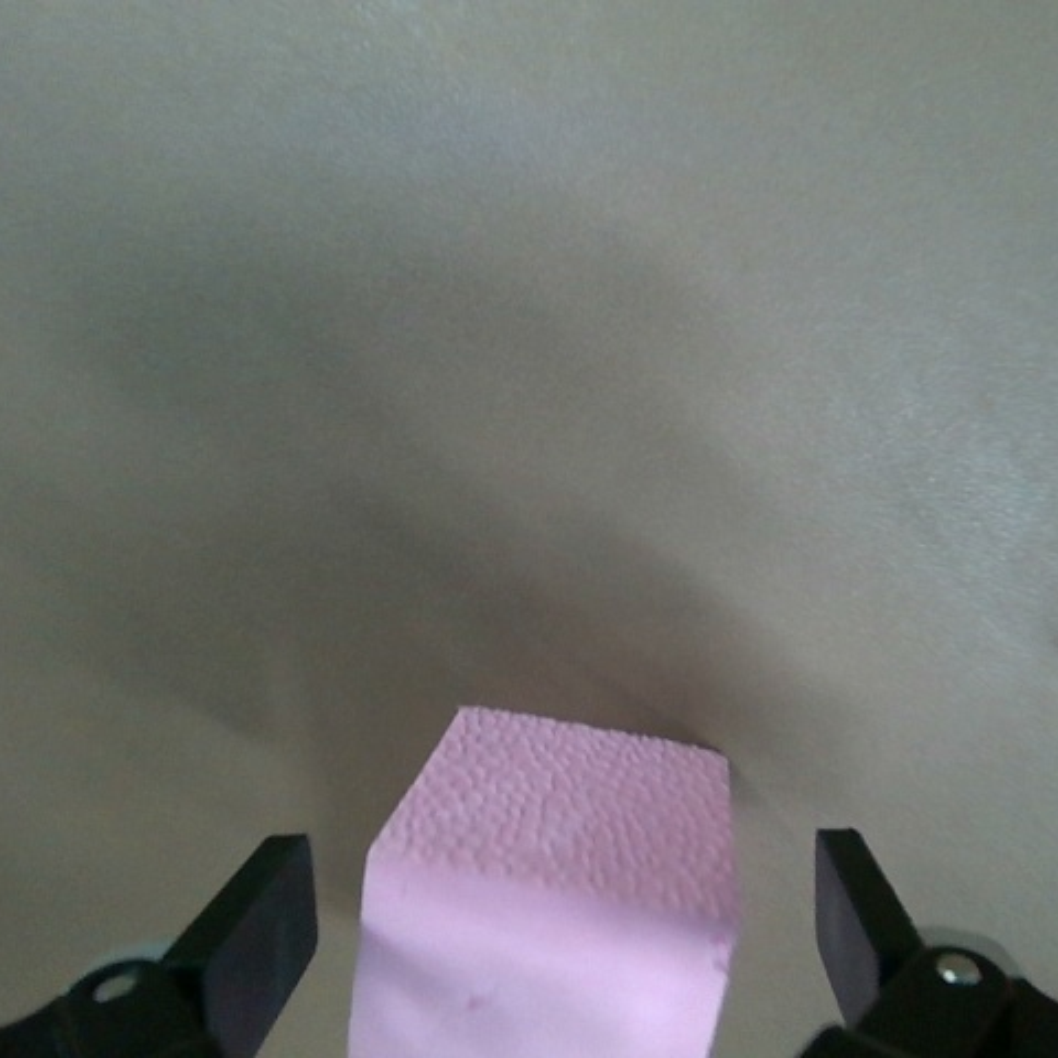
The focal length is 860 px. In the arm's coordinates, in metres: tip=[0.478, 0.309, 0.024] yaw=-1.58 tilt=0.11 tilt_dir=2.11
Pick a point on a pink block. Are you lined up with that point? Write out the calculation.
Pink block: at (576, 847)
Spot straight below the gripper: (566, 843)
Offset right in the picture ≈ 0.005 m
Offset up in the picture ≈ 0.012 m
Picture right, in the arm's axes = (cos(yaw), sin(yaw)) = (cos(-1.58), sin(-1.58)) = (-0.009, -1.000)
Picture up, in the arm's axes = (-sin(yaw), cos(yaw)) = (1.000, -0.009)
Move = offset right × picture right + offset up × picture up = 0.005 × (-0.009, -1.000) + 0.012 × (1.000, -0.009) = (0.012, -0.005) m
New position = tip + move = (0.478, 0.309) + (0.012, -0.005) = (0.490, 0.304) m
Distance to move = √(0.012² + (-0.005)²) = 0.013 m
Lined up (within 0.02 m)? 0.013 < 0.02, so yes
